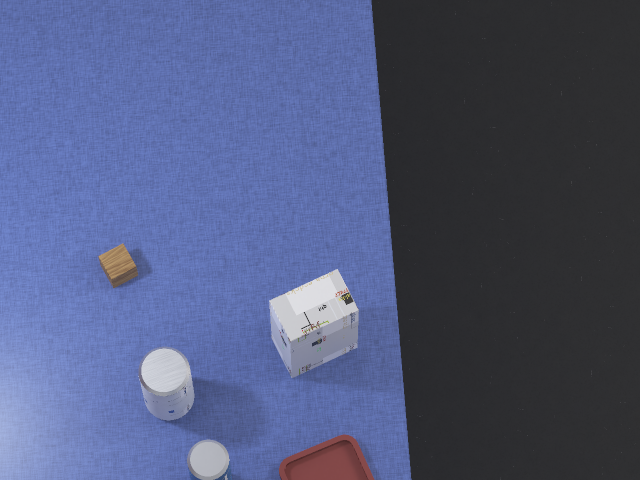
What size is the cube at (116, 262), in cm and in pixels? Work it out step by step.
True size ≈ 4.7 cm
Edges: (110, 250), (126, 281)
Apparent size = √((126 - 110)² + (281 - 250)²) = 35 px
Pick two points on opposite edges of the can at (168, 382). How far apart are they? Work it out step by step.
True size ≈ 6.4 cm
Edges: (142, 388), (191, 378)
Apparent size = √((191 - 142)² + (388 - 378)²) = 50 px
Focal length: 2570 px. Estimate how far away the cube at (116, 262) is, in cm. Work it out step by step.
Distance from the camera = focal length × true size / apparent size = 2570 × 4.7 / 35 = 345.1 cm
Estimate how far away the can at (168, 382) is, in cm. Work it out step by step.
Distance from the camera = focal length × true size / apparent size = 2570 × 6.4 / 50 = 329.0 cm
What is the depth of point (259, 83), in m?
3.545
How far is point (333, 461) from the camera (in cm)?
335.9
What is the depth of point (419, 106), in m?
4.276
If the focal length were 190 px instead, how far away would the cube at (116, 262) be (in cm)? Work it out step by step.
Distance from the camera = focal length × true size / apparent size = 190 × 4.7 / 35 = 25.5 cm
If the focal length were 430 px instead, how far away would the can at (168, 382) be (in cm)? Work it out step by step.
Distance from the camera = focal length × true size / apparent size = 430 × 6.4 / 50 = 55.0 cm
